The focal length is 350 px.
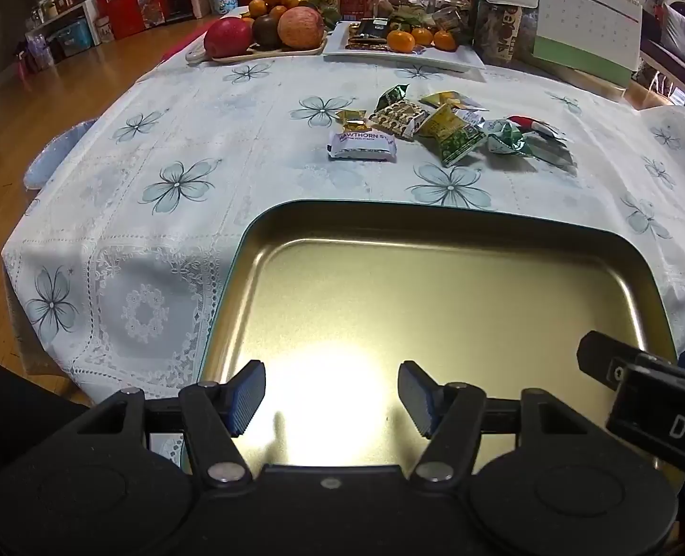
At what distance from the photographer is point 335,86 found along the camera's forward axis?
16.17 inches

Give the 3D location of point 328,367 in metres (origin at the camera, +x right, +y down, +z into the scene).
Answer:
(-0.008, 0.053, 0.204)

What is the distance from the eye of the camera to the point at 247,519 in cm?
4.4

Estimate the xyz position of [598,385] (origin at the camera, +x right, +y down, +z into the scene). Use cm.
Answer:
(17.5, 7.2, 18.6)

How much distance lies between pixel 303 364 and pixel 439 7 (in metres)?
0.775

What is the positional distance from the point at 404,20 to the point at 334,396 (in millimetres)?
634

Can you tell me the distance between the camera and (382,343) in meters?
0.212

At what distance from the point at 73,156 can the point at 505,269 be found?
52.0 centimetres

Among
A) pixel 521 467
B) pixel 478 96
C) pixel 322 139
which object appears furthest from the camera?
pixel 478 96

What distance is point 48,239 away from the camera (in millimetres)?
270

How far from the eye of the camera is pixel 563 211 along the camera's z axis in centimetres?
28.4

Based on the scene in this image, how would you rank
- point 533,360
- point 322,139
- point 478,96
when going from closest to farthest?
1. point 533,360
2. point 322,139
3. point 478,96

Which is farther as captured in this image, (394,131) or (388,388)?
(394,131)

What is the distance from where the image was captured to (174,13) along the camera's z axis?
1.895 meters

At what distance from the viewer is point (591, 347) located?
0.123 metres

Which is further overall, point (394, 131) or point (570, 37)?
point (570, 37)

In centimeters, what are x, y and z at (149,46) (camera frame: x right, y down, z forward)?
(-118.6, -145.3, 160.6)

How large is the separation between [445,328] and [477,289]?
3.9 cm

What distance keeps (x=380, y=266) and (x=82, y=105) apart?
1.779 meters

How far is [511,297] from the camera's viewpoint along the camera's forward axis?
22.6 cm

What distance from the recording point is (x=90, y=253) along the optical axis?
25.9 centimetres

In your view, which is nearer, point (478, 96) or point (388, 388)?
point (388, 388)

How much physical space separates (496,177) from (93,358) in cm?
40.1
